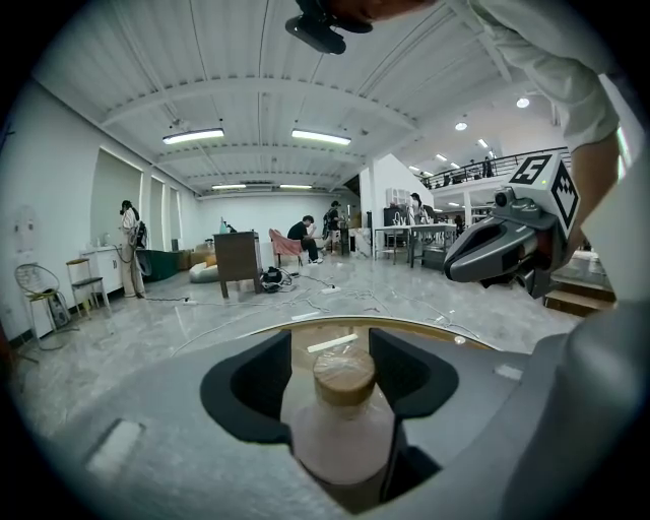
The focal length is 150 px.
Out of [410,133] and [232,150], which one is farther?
[232,150]

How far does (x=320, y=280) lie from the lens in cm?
221.0

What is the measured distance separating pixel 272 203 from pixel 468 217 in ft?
27.80

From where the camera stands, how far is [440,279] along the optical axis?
188.4 cm

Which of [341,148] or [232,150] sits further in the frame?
[341,148]

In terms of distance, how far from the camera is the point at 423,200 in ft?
18.45

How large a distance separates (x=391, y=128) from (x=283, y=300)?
3774 mm

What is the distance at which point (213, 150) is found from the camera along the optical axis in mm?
2625

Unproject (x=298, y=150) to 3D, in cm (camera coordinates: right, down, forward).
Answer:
(-73.0, -265.1, 333.0)

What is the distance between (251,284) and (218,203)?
4506 millimetres

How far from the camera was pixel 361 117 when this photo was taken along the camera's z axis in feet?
7.41

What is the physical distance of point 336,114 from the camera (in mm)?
2188

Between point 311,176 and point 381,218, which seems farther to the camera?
point 311,176

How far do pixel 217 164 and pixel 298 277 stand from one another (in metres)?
4.06

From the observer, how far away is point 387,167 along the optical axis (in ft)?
15.10

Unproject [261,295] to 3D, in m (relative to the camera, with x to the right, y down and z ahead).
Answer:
(-0.786, 0.448, 1.721)

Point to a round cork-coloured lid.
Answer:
(343, 374)

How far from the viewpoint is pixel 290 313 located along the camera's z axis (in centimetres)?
129.7
